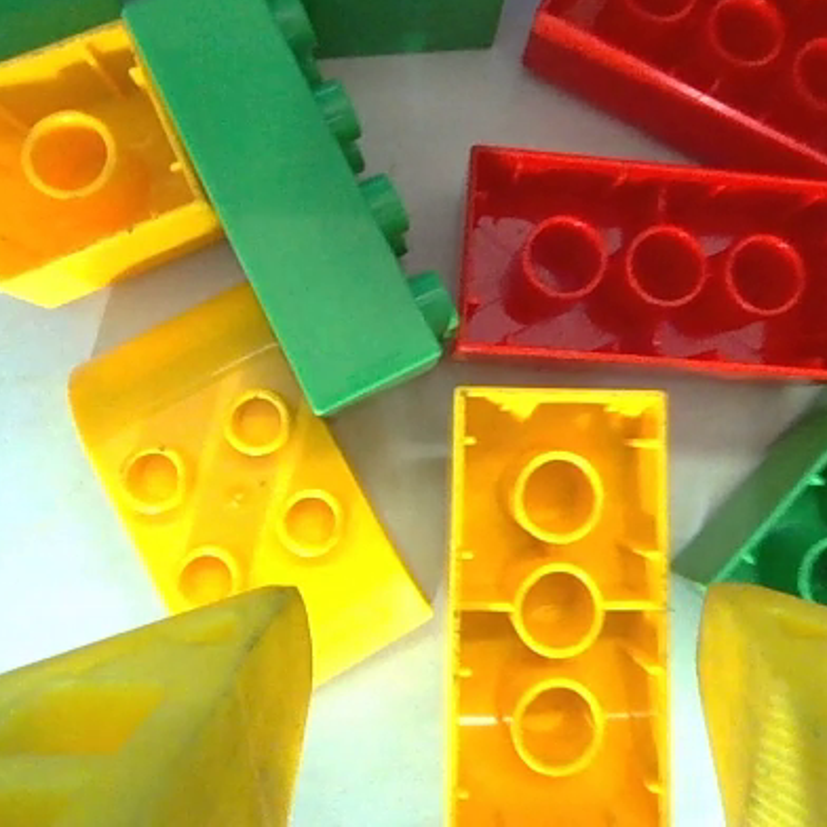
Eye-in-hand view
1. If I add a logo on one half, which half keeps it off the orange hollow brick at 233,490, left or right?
right
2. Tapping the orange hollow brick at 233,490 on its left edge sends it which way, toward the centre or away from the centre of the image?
toward the centre
